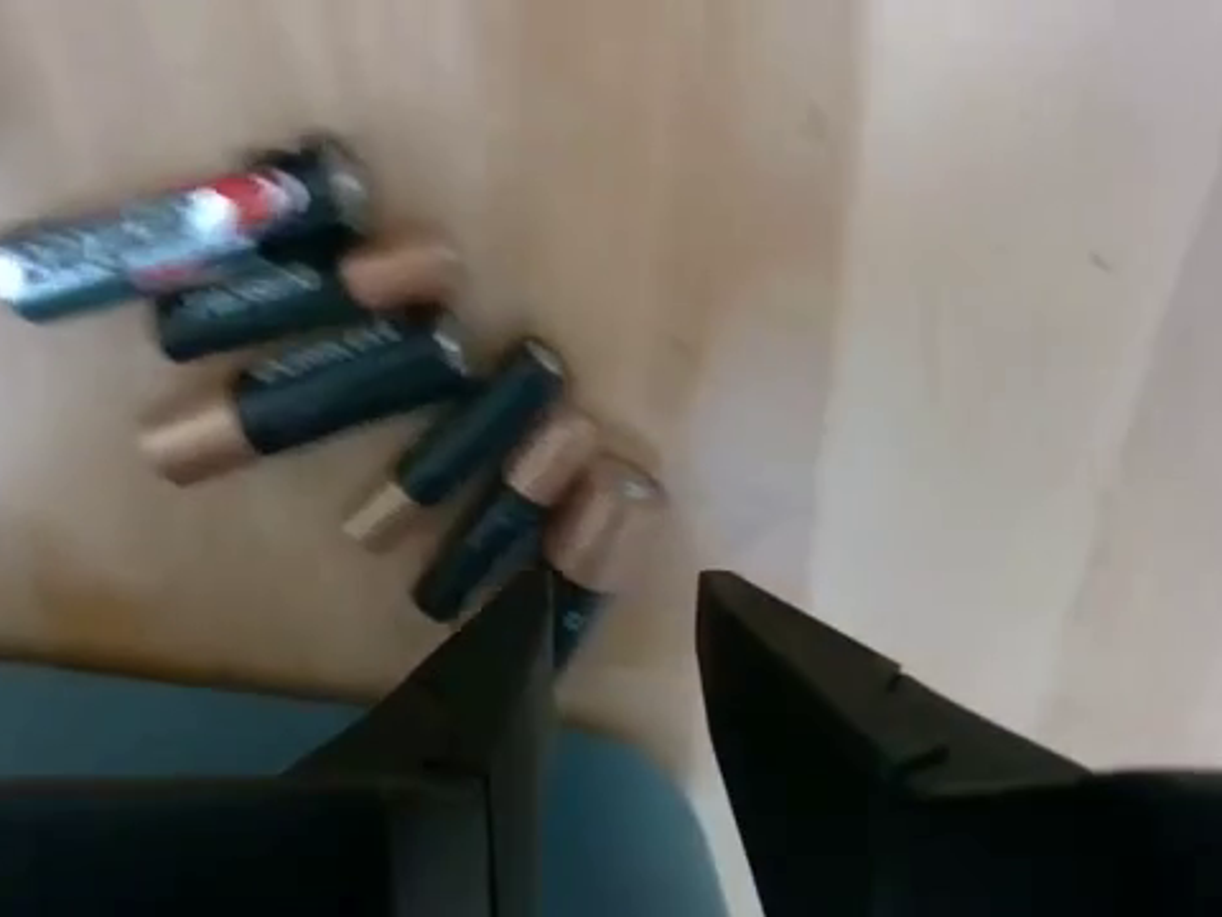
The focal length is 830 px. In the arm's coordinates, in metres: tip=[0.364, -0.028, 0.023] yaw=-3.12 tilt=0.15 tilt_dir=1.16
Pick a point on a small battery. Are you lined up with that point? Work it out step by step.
Small battery: pixel (176, 240)
Where the gripper would land: (626, 520)
Gap right in the image ≈ -0.059 m
Gap up in the image ≈ 0.043 m
Image right, in the arm's axes = (cos(yaw), sin(yaw)) = (cos(-3.12), sin(-3.12)) = (-1.000, -0.022)
Image up, in the arm's axes = (-sin(yaw), cos(yaw)) = (0.022, -1.000)
Move = gap right × image right + gap up × image up = -0.059 × (-1.000, -0.022) + 0.043 × (0.022, -1.000) = (0.060, -0.042) m
New position = tip + move = (0.364, -0.028) + (0.060, -0.042) = (0.424, -0.070) m
Length of the move = √(0.060² + (-0.042)²) = 0.073 m
Lined up (within 0.02 m)? 0.073 ≥ 0.02, so no
